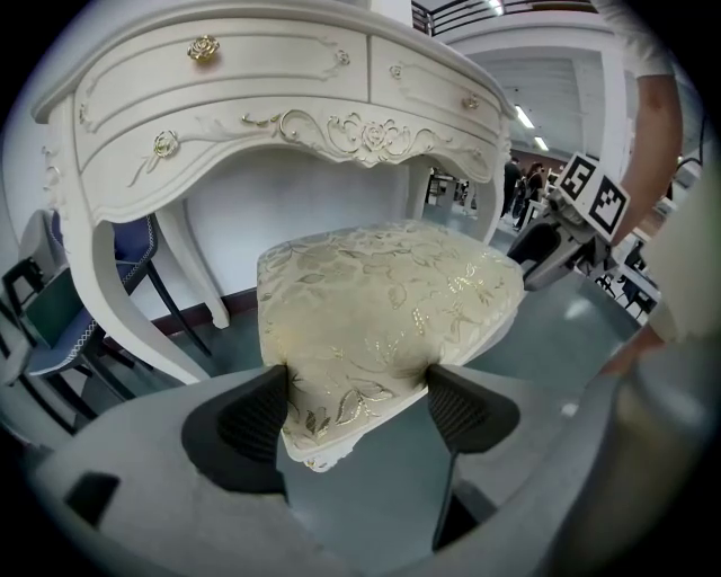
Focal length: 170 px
depth from camera for pixel x=314, y=373
=> That's 8.3 cm.
Find a stool and give the pixel.
=> x=383, y=304
How far is pixel x=367, y=265 from me, looking through this camera?
=> Maybe 12.6 cm.
